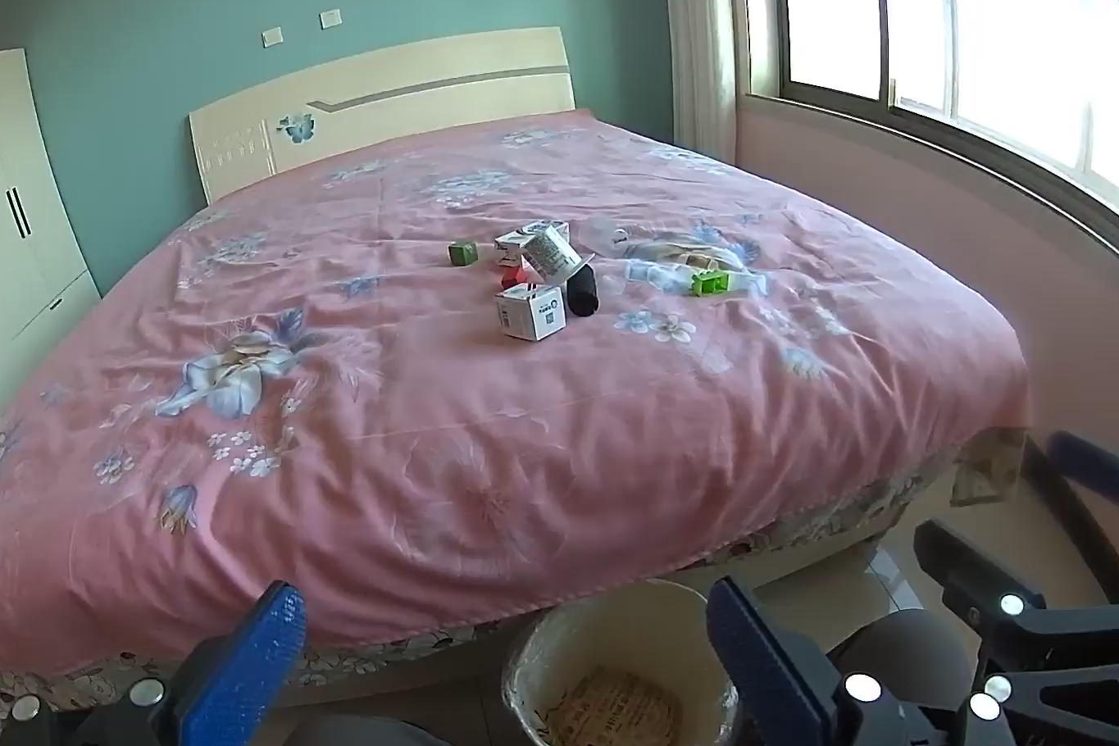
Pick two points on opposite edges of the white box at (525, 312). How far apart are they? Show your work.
Actual size: about 6.9 cm
Edge pixels: (498, 318), (565, 305)
Size in the image = sqrt((565 - 498)^2 + (318 - 305)^2) = 68 px
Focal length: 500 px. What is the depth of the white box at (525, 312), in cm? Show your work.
Distance = focal length * actual size / size in the image = 500 * 6.9 / 68 = 50.7 cm
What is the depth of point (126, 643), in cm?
37.5
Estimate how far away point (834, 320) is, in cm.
48.8
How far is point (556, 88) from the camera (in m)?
1.930
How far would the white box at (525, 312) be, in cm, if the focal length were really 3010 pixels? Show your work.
Distance = focal length * actual size / size in the image = 3010 * 6.9 / 68 = 305.4 cm
